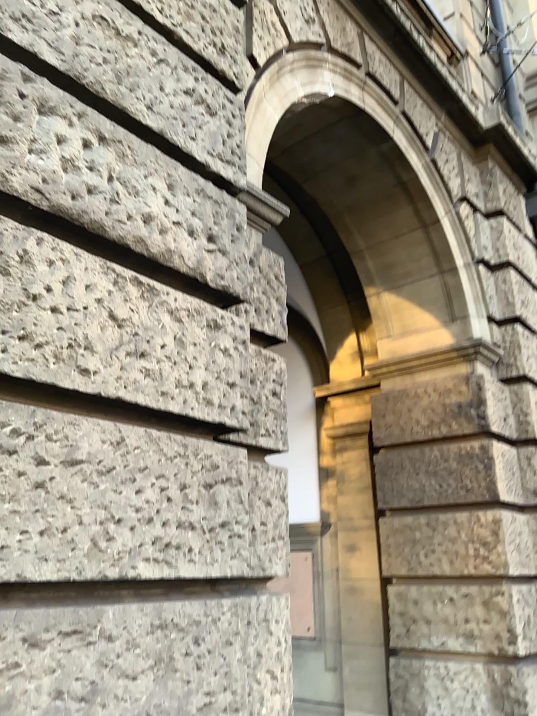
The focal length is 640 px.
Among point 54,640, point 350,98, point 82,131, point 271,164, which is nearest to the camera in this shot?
point 54,640

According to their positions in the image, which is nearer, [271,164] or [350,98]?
[350,98]

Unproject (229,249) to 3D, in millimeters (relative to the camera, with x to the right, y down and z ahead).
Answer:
(-153, -426, 2507)

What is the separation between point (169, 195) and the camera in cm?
227

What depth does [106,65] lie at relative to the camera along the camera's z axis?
2.16 meters

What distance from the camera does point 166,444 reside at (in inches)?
80.0

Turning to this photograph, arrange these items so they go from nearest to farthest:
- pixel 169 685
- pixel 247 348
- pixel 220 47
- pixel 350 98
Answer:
pixel 169 685, pixel 247 348, pixel 220 47, pixel 350 98

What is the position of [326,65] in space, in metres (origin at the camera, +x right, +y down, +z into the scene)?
(0.35, -1.80, 3.94)

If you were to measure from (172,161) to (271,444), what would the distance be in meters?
1.20

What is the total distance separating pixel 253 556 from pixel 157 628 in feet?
1.77

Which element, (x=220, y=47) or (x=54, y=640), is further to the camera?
(x=220, y=47)

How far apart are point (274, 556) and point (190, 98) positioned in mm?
1838

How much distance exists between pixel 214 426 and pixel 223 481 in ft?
0.62

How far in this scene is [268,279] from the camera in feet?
9.60

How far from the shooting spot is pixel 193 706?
6.21ft

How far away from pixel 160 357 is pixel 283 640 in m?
1.29

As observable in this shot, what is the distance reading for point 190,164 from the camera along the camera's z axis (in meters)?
2.43

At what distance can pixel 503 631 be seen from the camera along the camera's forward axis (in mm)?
4484

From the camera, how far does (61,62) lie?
6.59 ft

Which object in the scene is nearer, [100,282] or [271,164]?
[100,282]

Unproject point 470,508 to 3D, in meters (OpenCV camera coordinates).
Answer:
(1.48, 1.10, 4.73)

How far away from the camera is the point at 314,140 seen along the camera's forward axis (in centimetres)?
461

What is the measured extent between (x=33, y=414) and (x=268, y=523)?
1.18m
